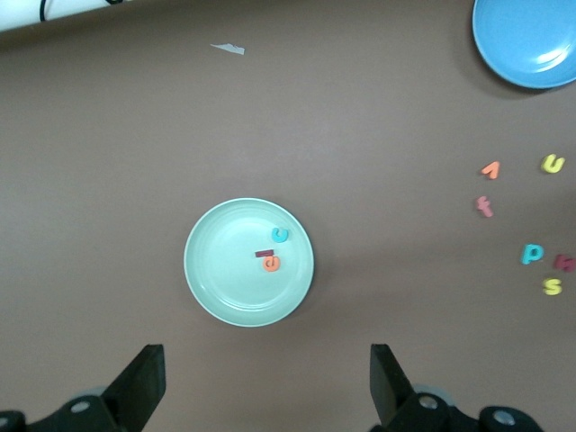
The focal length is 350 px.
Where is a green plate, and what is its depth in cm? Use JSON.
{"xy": [248, 292], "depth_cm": 54.8}
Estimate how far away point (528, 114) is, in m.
0.517
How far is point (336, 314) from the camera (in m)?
0.551
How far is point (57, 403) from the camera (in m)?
0.584
